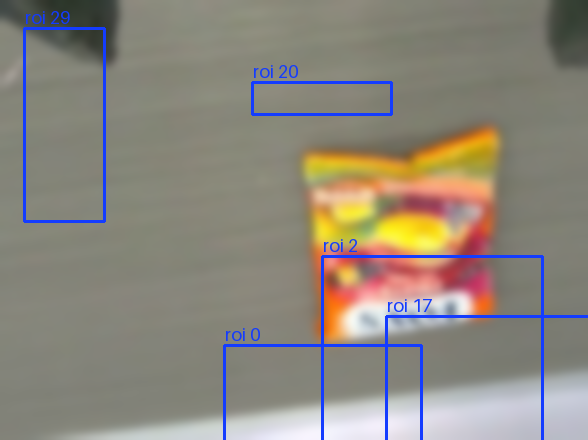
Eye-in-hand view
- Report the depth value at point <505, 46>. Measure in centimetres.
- 47.1 centimeters
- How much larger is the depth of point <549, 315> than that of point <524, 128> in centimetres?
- 9.7 centimeters
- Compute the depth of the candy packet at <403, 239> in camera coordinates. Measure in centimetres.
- 52.3 centimeters
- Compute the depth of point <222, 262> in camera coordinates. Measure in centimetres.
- 55.7 centimeters
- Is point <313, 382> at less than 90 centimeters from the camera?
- yes
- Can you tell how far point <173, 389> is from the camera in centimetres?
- 62.6 centimeters
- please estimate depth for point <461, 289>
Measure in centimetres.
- 54.8 centimeters
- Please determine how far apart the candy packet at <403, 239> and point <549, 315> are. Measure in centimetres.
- 16.4 centimeters
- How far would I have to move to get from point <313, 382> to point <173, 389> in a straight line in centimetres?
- 11.4 centimeters
